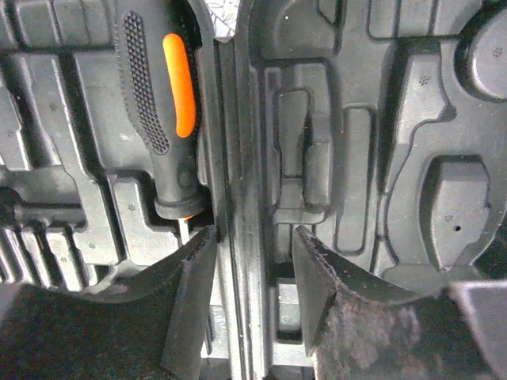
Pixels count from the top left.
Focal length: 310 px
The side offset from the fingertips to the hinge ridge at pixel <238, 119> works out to 0.6 centimeters left.
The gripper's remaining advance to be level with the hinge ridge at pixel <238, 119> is 1.9 centimeters.
